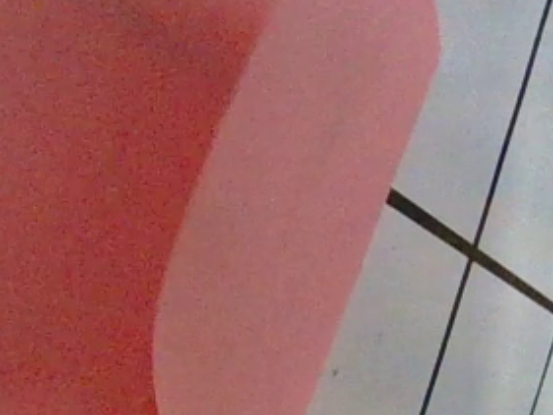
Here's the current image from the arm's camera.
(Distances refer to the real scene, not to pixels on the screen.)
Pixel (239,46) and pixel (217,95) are 1.0 cm apart.
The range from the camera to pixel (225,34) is 13.5 cm.
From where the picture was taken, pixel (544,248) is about 28.1 cm away.
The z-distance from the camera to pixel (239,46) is 13.8 cm.
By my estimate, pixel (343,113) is 16.5 cm from the camera.
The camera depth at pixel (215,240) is 13.8 cm.
